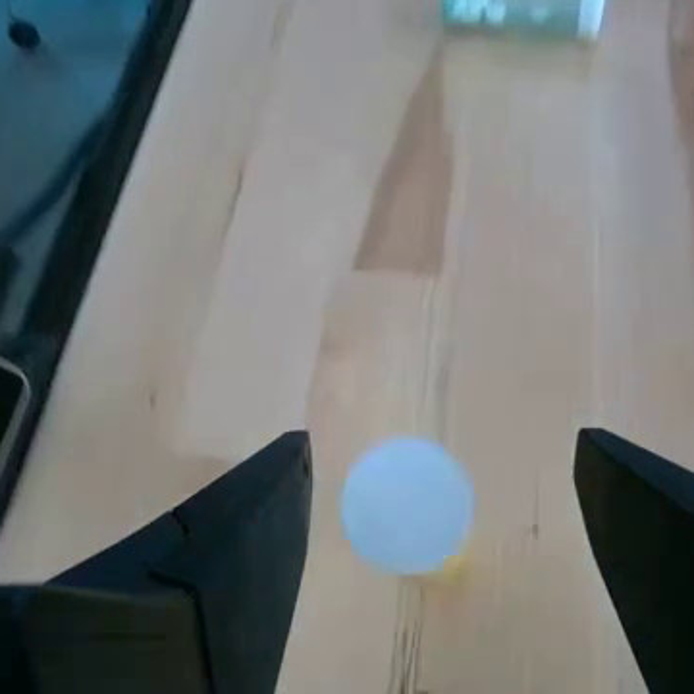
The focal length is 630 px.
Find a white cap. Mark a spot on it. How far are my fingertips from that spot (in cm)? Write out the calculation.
Where the fingertips would meet: at (454, 454), depth ~ 10.9 cm
White cap: at (407, 506), depth ~ 12.5 cm
Forward = object depth - fingertip depth = 12.5 - 10.9 = 1.6 cm
Right of the fingertips ~ -0.8 cm
Down from the fingertips ~ 1.3 cm
Distance = sqrt(forward**2 + right**2 + down**2) = sqrt(1.6**2 + (-0.8)**2 + 1.3**2) = 2.2 cm
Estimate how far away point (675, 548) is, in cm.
7.5
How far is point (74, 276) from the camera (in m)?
0.235
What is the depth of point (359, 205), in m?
0.233
